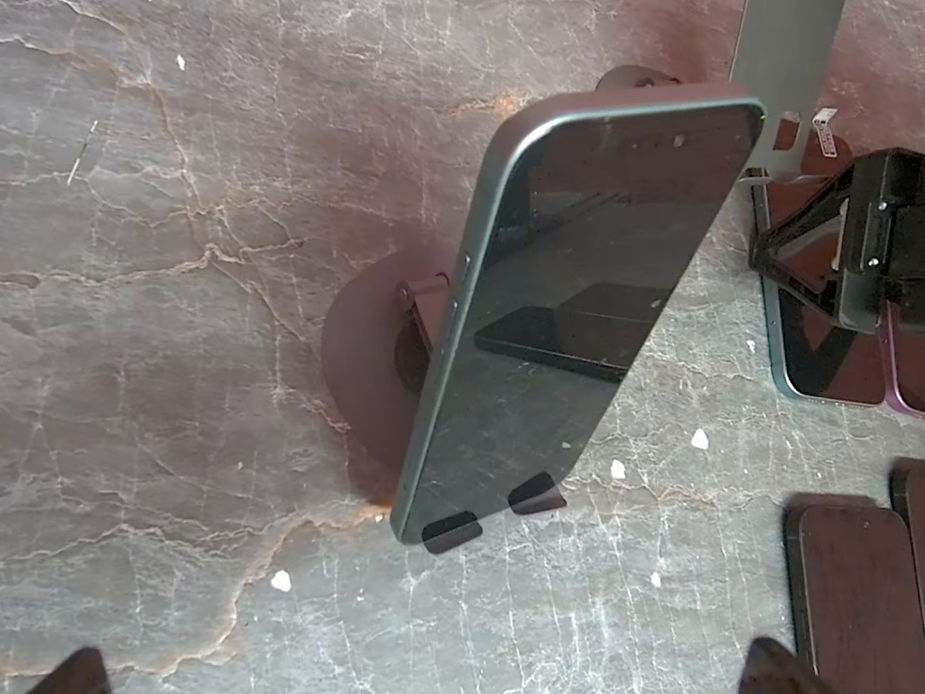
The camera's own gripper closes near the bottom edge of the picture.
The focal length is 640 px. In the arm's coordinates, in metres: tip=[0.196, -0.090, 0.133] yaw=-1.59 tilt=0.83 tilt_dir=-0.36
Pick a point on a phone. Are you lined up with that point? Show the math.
Phone: at (611, 169)
Spot straight below the gripper: (282, 598)
Gap right in the picture ~ 0.038 m
Gap up in the picture ~ 0.085 m
Picture right, in the arm's axes = (cos(yaw), sin(yaw)) = (cos(-1.59), sin(-1.59)) = (-0.019, -1.000)
Picture up, in the arm's axes = (-sin(yaw), cos(yaw)) = (1.000, -0.019)
Move = gap right * picture right + gap up * picture up = 0.038 * (-0.019, -1.000) + 0.085 * (1.000, -0.019) = (0.084, -0.040) m
Target = tip + move = (0.196, -0.090) + (0.084, -0.040) = (0.280, -0.130) m
Distance to move = sqrt(0.084**2 + (-0.040)**2) = 0.093 m
Lined up (within 0.02 m)? 0.093 >= 0.02, so no
